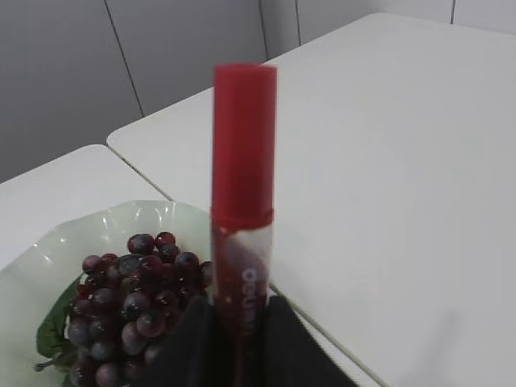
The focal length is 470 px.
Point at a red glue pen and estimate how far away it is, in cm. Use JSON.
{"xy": [245, 86], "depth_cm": 8.5}
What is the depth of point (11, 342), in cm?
36.6
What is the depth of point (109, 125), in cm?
104.6
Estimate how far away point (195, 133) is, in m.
0.654
